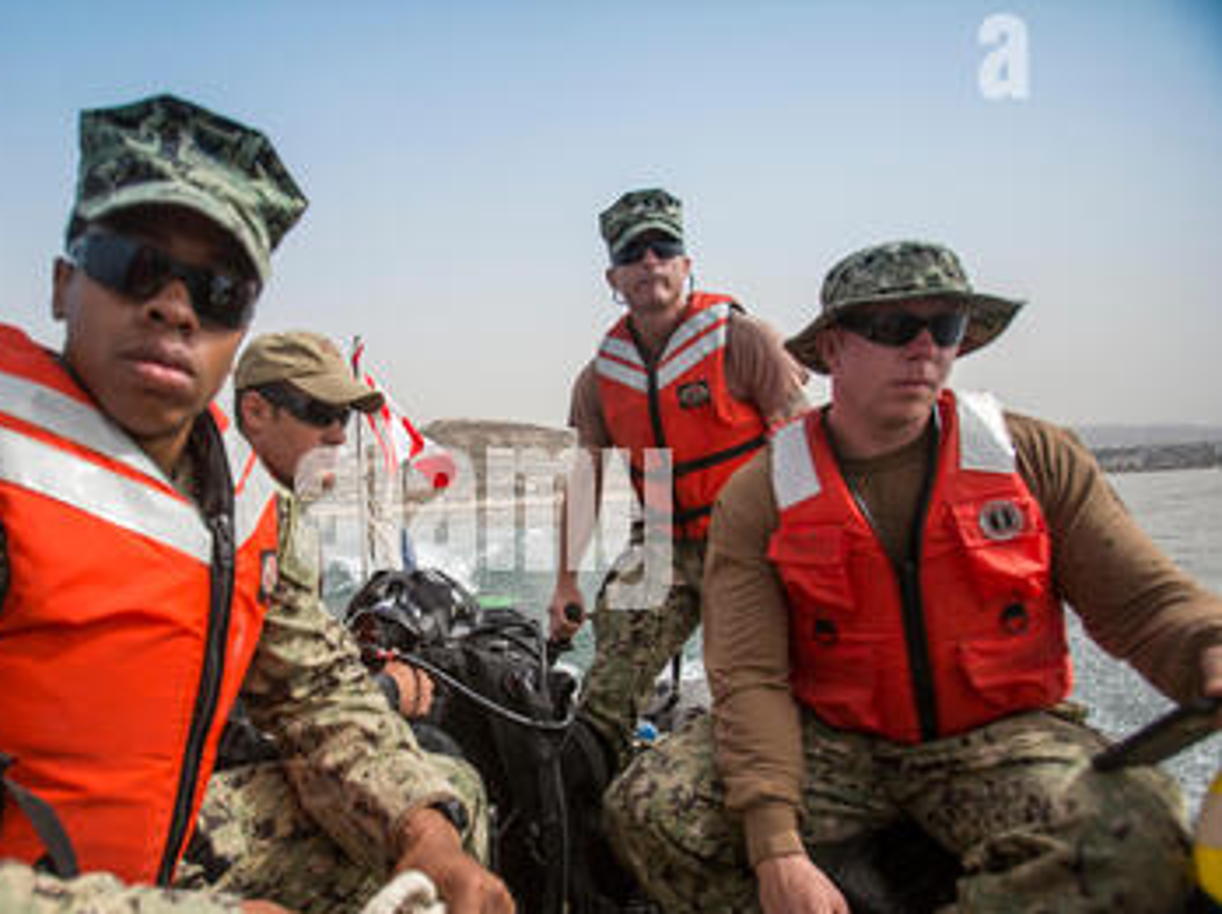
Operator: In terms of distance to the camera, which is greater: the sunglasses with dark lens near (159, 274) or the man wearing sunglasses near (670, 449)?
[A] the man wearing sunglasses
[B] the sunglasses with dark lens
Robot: [A]
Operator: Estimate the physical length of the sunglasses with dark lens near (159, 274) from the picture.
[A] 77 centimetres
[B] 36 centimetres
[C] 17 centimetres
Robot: [C]
